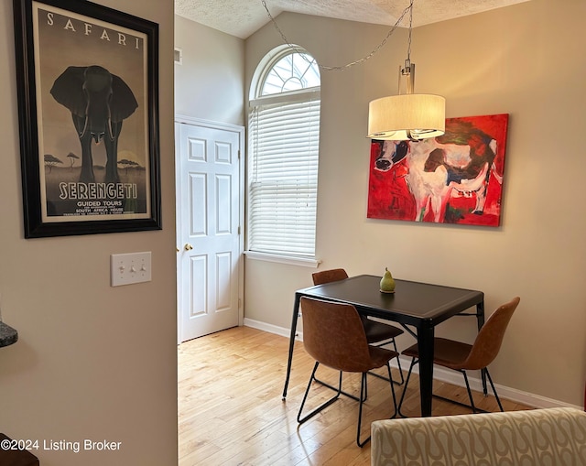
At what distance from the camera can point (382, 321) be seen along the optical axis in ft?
11.9

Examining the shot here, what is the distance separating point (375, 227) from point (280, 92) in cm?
164

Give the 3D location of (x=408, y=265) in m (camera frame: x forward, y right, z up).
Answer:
(3.32, 0.92, -0.25)

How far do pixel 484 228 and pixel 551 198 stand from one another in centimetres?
45

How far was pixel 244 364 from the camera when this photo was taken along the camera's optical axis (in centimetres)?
345

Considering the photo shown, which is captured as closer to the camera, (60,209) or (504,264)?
(60,209)

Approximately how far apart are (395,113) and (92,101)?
152 cm

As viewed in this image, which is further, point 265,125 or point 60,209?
point 265,125

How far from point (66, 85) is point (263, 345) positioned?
2.97 meters

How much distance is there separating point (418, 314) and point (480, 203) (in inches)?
42.0

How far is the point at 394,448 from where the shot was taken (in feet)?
3.46

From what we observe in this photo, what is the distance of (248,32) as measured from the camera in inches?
162

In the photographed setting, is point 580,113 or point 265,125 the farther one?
point 265,125

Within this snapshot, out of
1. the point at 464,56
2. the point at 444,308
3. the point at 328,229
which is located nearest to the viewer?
the point at 444,308

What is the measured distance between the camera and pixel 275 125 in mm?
4113

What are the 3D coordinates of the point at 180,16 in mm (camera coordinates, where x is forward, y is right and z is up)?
(3641, -977, 1891)

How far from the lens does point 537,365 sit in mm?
2822

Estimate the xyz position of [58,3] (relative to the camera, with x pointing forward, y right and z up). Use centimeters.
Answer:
(136, -77, 75)

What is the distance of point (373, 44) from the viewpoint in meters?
3.38

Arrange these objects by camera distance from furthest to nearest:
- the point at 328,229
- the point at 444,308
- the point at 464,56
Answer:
the point at 328,229 > the point at 464,56 > the point at 444,308

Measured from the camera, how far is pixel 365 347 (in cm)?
234

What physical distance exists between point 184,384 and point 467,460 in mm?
2445

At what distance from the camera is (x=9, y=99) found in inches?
50.9
